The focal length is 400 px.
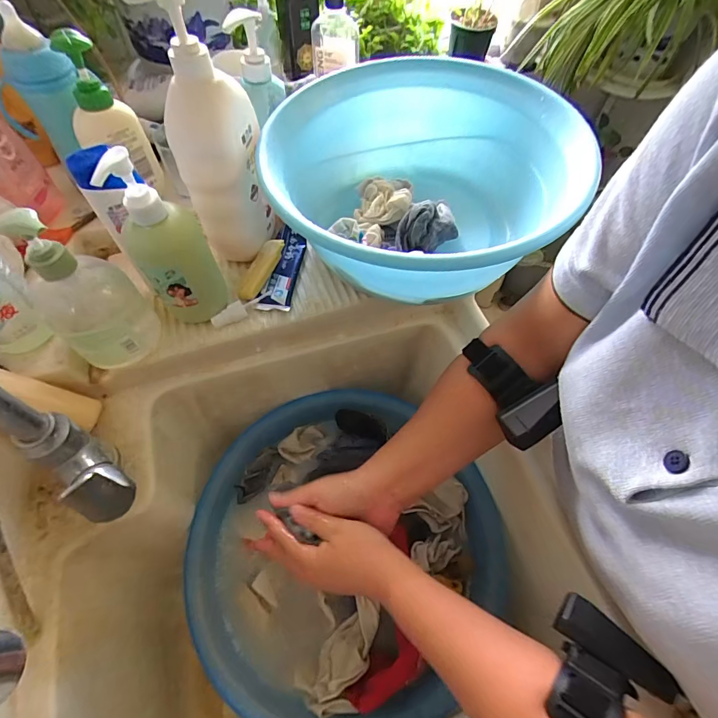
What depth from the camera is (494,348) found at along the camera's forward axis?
364 mm

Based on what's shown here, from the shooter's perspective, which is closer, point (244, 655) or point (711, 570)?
point (711, 570)

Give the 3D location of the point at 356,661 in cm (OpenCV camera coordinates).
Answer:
(-0.3, 31.3, 41.2)

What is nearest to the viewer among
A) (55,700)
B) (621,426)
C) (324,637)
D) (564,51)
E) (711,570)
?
(711,570)

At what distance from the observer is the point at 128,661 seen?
1.352ft

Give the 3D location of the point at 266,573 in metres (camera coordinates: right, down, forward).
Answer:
(-0.110, 0.256, 0.474)

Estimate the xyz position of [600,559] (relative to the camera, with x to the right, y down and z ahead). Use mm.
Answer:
(162, 135, 267)

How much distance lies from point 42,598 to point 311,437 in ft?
1.052

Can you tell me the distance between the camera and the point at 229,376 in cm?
48.3

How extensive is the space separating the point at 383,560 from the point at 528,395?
0.604 ft

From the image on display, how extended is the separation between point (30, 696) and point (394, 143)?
694mm

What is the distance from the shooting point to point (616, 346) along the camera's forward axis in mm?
245

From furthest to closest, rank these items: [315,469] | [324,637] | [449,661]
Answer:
[315,469]
[324,637]
[449,661]

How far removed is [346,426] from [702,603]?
16.52 inches

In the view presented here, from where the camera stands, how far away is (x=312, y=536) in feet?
1.187

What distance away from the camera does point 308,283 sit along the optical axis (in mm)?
496

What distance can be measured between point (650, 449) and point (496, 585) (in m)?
0.332

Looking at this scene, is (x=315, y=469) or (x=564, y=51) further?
(x=564, y=51)

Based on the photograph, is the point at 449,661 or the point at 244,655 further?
the point at 244,655

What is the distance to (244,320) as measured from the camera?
46.0 centimetres

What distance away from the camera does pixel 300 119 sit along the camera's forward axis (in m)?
0.477

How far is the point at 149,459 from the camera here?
16.60 inches

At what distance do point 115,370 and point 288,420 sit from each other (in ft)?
0.729
